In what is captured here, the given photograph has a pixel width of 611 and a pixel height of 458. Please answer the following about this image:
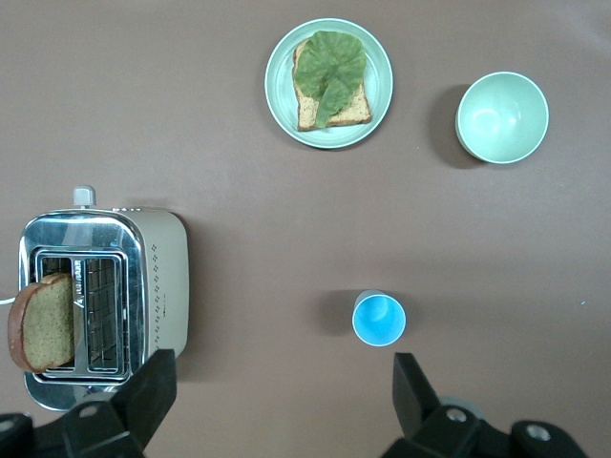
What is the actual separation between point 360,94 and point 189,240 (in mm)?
365

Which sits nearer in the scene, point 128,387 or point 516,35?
point 128,387

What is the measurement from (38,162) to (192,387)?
45.8cm

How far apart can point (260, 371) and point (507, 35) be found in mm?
689

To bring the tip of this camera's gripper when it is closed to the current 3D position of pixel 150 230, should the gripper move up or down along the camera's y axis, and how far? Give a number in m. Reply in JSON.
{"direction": "up", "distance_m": 0.066}

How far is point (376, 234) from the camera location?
615mm

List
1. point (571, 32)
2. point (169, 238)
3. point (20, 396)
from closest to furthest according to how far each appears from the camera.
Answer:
point (169, 238)
point (571, 32)
point (20, 396)

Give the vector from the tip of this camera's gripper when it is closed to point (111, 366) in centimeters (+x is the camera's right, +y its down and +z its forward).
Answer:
(-23.6, 10.5, 29.4)

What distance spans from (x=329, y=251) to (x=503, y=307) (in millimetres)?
309

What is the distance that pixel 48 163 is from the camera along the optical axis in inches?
23.96

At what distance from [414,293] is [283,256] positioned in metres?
0.23

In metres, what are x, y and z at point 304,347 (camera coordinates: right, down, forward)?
(-0.008, 0.195, 0.628)

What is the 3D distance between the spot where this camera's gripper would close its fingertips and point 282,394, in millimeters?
518

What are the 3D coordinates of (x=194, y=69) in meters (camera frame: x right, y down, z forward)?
(-0.186, -0.267, 0.598)

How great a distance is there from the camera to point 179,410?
2.088 feet

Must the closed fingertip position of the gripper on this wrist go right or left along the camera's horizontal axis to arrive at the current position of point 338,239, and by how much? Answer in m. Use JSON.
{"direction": "right", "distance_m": 0.060}

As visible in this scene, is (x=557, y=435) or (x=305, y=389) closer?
(x=557, y=435)

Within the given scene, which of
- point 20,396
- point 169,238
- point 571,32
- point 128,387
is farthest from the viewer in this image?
point 20,396

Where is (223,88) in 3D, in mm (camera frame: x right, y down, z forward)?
(-138, -236, 600)

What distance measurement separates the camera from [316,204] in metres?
0.61

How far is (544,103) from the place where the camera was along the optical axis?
55.0cm

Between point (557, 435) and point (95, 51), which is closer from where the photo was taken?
point (557, 435)

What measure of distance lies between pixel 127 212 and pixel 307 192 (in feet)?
0.89

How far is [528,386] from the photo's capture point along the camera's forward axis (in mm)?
630

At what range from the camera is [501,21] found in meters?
0.59

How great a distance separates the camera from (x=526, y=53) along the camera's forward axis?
1.950 feet

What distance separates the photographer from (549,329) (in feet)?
2.04
